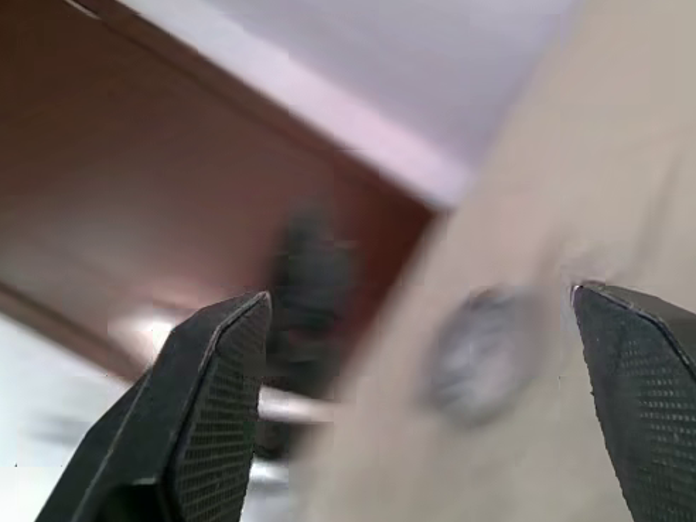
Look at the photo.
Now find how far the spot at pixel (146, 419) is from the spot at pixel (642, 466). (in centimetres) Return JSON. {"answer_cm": 6.7}
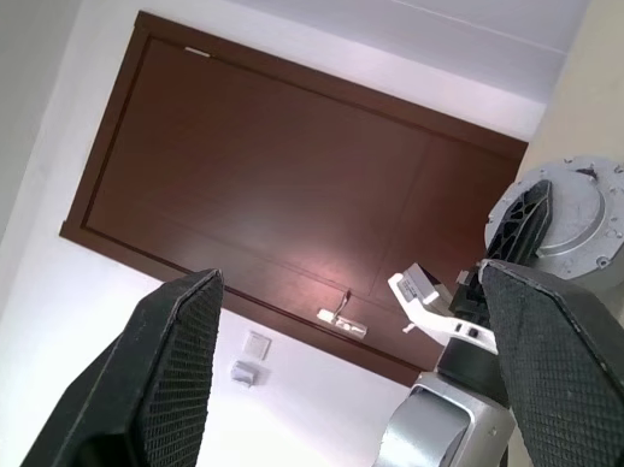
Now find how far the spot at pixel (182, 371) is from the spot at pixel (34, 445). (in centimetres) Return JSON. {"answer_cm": 2.2}
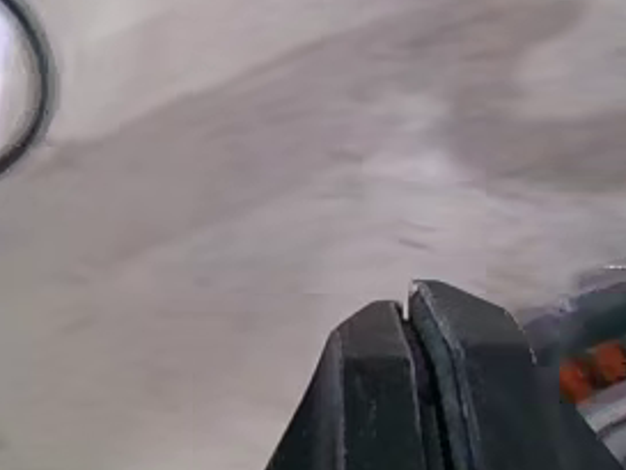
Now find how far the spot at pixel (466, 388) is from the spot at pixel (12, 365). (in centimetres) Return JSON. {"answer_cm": 14.6}
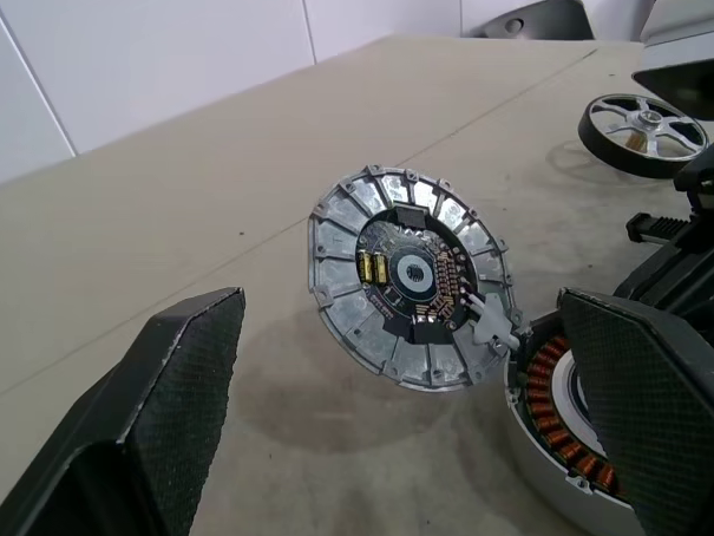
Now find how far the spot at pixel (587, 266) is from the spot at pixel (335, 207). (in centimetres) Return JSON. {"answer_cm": 13.0}
